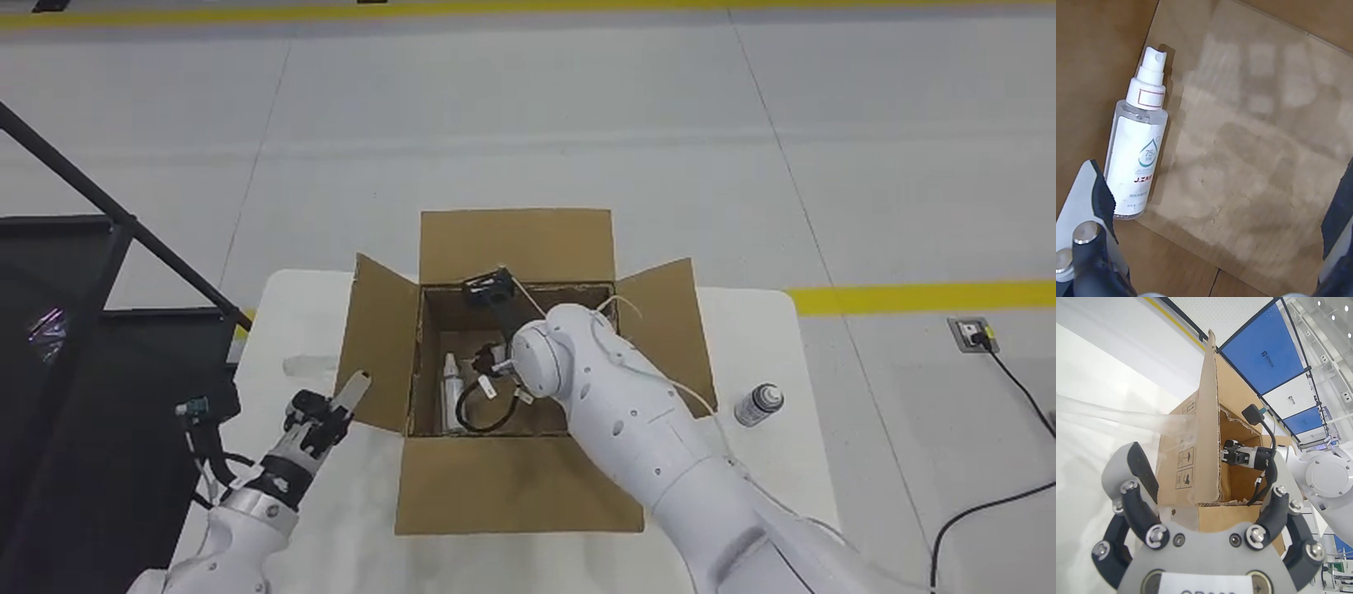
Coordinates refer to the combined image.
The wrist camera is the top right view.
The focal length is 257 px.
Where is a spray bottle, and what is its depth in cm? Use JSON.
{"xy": [1137, 142], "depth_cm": 19.3}
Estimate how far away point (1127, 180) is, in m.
0.202
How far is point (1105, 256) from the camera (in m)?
0.075
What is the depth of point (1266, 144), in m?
0.204
